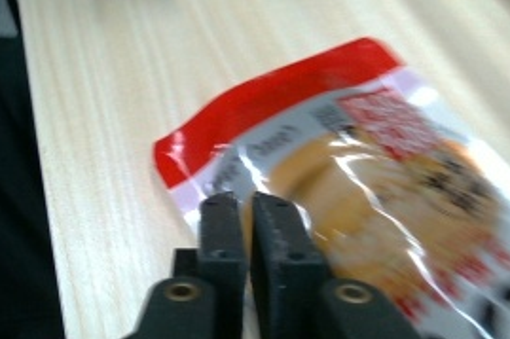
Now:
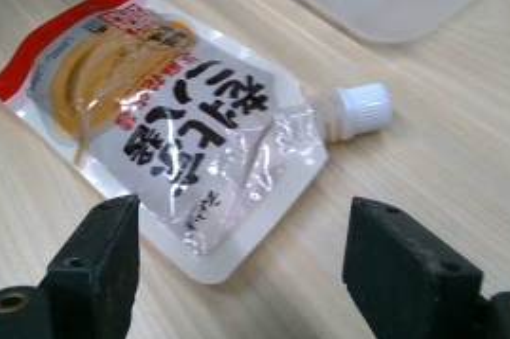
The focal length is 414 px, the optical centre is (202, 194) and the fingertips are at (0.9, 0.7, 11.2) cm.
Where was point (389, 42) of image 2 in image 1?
out of view
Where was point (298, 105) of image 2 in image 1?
out of view
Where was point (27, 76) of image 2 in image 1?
[211, 162]
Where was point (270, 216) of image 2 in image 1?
out of view
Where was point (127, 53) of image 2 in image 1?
[390, 200]
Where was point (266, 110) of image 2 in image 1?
out of view
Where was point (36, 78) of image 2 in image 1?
[227, 175]
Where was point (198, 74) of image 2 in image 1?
out of view
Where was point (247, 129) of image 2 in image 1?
out of view
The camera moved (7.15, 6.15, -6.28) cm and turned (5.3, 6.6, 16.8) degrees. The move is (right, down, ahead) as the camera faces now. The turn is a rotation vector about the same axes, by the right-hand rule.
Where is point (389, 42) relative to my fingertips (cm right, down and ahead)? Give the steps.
Match in image 1: out of view, so can't triangulate
Depth by eye ≈ 17.1 cm
Right of the camera = (x - centre x) * depth / focal length = (389 - 202) * 17.1 / 414 = 7.7 cm
Down from the camera = (y - centre y) * depth / focal length = (42 - 194) * 17.1 / 414 = -6.3 cm
From the fingertips = (right, down, depth) - fingertips = (7.7, -6.3, 17.1) - (0.9, 0.7, 11.2) = (6.8, -7.0, 5.9) cm
Between the fingers? no
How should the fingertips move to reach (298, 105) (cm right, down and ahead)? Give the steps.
Match in image 1: out of view, so can't triangulate
Depth by eye ≈ 15.9 cm
Right of the camera = (x - centre x) * depth / focal length = (298 - 202) * 15.9 / 414 = 3.7 cm
Down from the camera = (y - centre y) * depth / focal length = (105 - 194) * 15.9 / 414 = -3.4 cm
From the fingertips = (right, down, depth) - fingertips = (3.7, -3.4, 15.9) - (0.9, 0.7, 11.2) = (2.8, -4.1, 4.7) cm
Between the fingers? no
